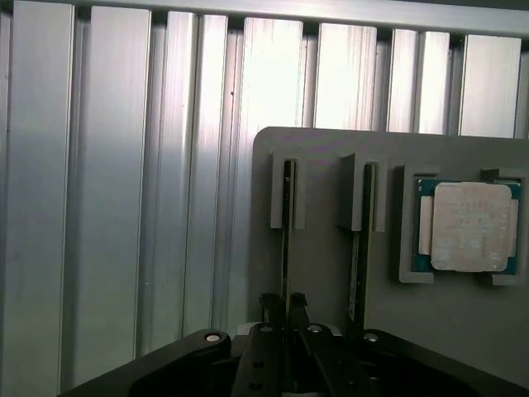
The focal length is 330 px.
### Please work out how wide the processor chip is. Use inches. Return JSON.
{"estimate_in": 1.5}

### Camera distance of the processor chip (inches)? Return JSON.
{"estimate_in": 6.1}

